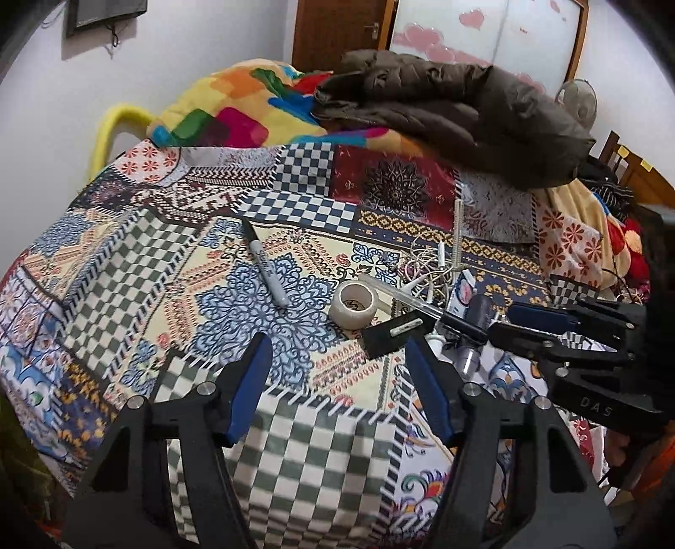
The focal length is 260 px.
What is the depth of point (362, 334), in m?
0.20
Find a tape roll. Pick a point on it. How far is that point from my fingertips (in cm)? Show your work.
Where the fingertips would meet: at (337, 339), depth ≈ 13.1 cm
Tape roll: at (343, 313), depth ≈ 20.3 cm
Forward = object depth - fingertip depth = 20.3 - 13.1 = 7.2 cm
Right of the fingertips ≈ 0.4 cm
Down from the fingertips ≈ -0.2 cm
Distance = sqrt(forward^2 + right^2 + down^2) = sqrt(7.2^2 + 0.4^2 + (-0.2)^2) = 7.2 cm
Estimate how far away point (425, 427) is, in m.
0.16
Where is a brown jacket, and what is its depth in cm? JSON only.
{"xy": [486, 120], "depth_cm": 29.3}
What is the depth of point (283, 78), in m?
0.62
